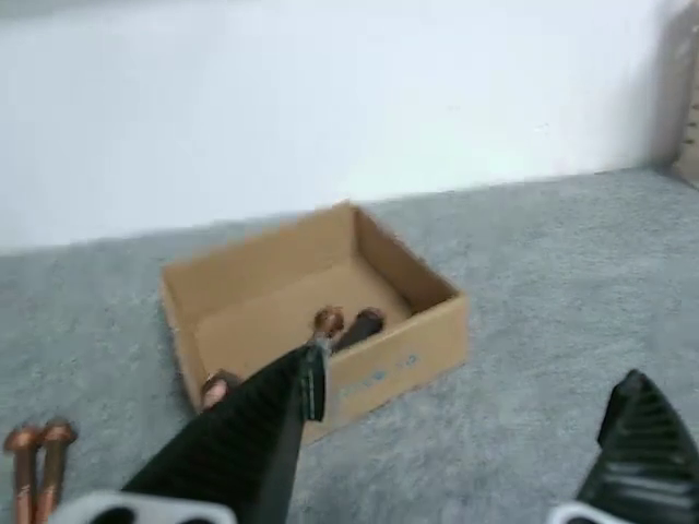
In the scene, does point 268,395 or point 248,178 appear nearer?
point 268,395

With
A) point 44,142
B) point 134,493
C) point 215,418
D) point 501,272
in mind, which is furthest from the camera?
point 44,142

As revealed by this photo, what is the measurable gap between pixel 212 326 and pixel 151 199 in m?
0.189

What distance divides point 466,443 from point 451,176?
27.9cm

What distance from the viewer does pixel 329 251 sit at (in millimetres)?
394

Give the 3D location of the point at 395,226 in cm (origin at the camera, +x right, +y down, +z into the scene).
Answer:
(3.1, -3.2, 44.4)

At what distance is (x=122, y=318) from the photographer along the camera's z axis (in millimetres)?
383

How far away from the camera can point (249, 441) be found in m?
0.091

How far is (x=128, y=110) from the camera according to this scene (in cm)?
42.9

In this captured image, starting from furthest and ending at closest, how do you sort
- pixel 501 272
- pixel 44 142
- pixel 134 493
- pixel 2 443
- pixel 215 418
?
1. pixel 44 142
2. pixel 501 272
3. pixel 2 443
4. pixel 215 418
5. pixel 134 493

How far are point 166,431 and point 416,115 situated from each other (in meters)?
0.317

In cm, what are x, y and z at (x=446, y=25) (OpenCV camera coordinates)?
(6.8, -18.9, 39.4)

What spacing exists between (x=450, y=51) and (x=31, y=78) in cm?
34.7

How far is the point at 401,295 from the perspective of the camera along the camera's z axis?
1.170 feet

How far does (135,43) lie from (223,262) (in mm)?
197

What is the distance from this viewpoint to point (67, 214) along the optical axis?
0.485 meters

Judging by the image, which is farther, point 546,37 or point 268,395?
point 546,37

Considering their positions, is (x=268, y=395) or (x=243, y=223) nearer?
(x=268, y=395)

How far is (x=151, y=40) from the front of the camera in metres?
0.396

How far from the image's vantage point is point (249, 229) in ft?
1.544

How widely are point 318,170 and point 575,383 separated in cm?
29.2

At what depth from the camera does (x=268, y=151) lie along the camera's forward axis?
45.5cm

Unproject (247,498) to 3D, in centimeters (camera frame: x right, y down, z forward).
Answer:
(-1.8, 3.8, 7.9)
